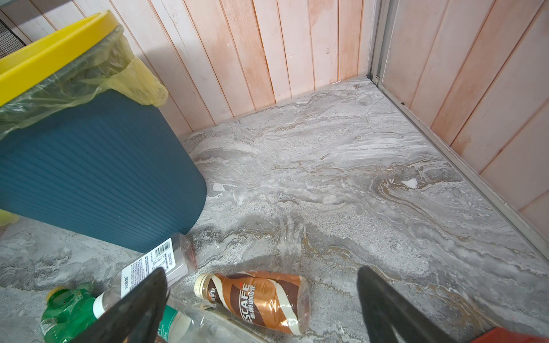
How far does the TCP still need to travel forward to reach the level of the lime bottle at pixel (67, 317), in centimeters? 11.6
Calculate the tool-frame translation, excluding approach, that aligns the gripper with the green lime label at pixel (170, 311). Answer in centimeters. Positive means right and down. [-12.0, 19.2]
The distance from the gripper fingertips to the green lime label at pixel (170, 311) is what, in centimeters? 24.3
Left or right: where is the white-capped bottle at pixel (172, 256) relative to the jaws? left
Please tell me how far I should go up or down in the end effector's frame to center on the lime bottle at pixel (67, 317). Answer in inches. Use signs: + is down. 10.1
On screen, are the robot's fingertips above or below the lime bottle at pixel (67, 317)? above
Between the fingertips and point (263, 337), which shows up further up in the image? the fingertips
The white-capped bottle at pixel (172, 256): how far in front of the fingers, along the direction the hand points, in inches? 6.2
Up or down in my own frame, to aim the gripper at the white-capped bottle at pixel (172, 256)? down
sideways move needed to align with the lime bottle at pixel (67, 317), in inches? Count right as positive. -12.2
